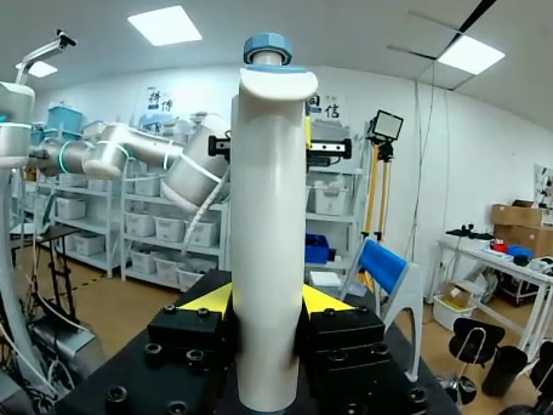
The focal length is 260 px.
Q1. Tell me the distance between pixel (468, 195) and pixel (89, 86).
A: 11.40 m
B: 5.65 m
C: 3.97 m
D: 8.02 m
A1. B

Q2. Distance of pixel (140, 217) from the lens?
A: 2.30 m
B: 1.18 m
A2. A

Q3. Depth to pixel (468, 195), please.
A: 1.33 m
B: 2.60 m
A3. B

